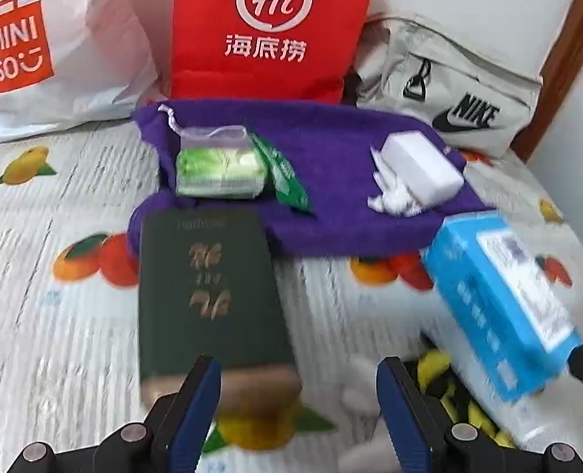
* **3D distance between the point at (231, 86) and the point at (464, 85):** 0.326 m
* **sensor-to-point at (464, 85) distance:** 0.437 m
* **farther target (the point at (352, 391), the point at (231, 86)):** The point at (231, 86)
* **depth reading for the point at (503, 322):** 0.228 m
* **depth of the point at (545, 402):** 0.234 m
* **3D distance between the point at (503, 322) and the point at (352, 391):** 0.130 m
